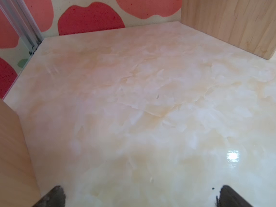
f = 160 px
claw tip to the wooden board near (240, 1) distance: 30.7 centimetres
